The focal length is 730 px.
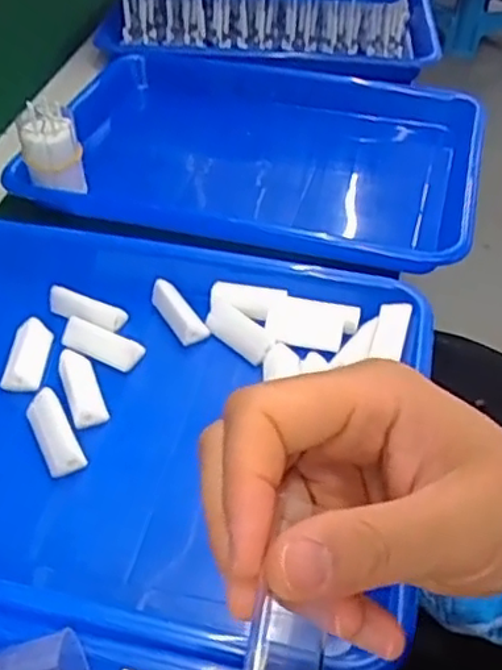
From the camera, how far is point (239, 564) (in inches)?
7.17

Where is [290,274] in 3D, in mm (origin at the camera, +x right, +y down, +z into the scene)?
(25, -38, 460)

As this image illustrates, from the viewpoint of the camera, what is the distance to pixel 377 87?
0.660m

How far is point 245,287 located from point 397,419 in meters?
0.263

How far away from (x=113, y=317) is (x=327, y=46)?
1.404ft

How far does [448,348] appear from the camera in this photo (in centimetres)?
77.4

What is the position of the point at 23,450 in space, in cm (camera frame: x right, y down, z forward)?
(-11.9, 6.1, 38.4)

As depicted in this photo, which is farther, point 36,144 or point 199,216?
point 199,216

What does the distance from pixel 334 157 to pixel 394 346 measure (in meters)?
0.315

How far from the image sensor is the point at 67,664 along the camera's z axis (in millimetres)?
268

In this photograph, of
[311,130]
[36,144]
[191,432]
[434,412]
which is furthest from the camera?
[311,130]

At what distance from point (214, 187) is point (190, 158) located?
0.036m

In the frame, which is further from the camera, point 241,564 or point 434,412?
point 434,412

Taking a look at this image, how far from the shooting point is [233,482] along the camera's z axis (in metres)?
0.188

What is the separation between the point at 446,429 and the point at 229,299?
0.255 meters

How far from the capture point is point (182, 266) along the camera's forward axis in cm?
46.8

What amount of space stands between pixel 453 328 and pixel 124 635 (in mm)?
1815

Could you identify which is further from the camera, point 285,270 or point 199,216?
point 199,216

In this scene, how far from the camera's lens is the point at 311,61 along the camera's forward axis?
0.687 m

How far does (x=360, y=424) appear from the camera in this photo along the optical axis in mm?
200

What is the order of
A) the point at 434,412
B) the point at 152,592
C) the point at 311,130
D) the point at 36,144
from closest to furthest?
the point at 434,412 < the point at 152,592 < the point at 36,144 < the point at 311,130

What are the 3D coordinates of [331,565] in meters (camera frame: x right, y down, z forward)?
(0.019, 0.055, 0.173)

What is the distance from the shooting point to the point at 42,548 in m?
0.334
